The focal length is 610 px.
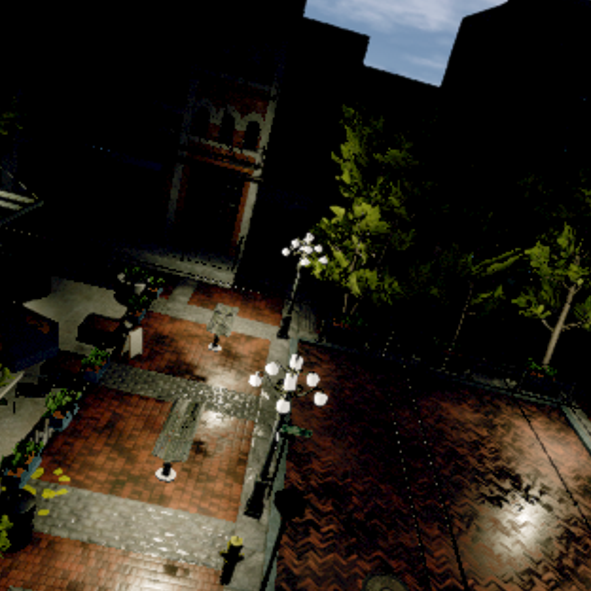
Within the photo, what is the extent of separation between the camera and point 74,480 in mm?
12027

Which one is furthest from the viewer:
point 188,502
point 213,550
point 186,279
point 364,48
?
point 364,48

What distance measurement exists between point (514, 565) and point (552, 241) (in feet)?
35.2

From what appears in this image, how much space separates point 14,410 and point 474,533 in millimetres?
10706

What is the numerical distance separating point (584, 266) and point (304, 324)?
990 cm

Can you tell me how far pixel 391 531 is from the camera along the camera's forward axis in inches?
512

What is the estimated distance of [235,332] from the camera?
65.9ft

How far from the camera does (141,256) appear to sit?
23.3 metres

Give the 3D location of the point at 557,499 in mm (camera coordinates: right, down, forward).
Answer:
(7050, 5454, 15787)

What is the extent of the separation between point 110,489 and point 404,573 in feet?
20.1

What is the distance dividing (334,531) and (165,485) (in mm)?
3662

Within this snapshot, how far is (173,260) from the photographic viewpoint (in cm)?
2331

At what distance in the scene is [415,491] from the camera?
14577 millimetres

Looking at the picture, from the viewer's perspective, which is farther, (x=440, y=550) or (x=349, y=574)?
(x=440, y=550)

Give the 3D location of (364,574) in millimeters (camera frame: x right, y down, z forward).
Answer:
(1370, 5497, 11651)

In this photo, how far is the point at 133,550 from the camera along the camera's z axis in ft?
35.1

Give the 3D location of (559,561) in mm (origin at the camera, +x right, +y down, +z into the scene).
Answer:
(6070, 6096, 13428)

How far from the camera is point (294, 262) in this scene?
27.6 meters

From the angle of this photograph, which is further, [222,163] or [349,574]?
[222,163]

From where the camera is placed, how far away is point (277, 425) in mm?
11540

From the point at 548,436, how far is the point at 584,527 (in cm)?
440

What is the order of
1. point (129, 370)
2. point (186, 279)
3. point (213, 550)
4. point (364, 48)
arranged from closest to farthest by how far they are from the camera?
point (213, 550)
point (129, 370)
point (186, 279)
point (364, 48)

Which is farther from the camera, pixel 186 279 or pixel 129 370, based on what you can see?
pixel 186 279
